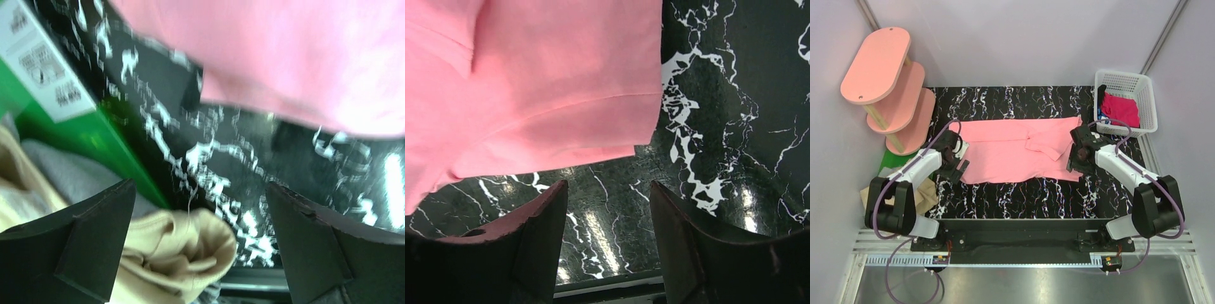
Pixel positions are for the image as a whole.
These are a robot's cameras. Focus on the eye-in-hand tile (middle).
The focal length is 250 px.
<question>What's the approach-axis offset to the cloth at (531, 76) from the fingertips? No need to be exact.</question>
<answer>about 7 cm</answer>
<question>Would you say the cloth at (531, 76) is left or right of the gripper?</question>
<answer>left</answer>
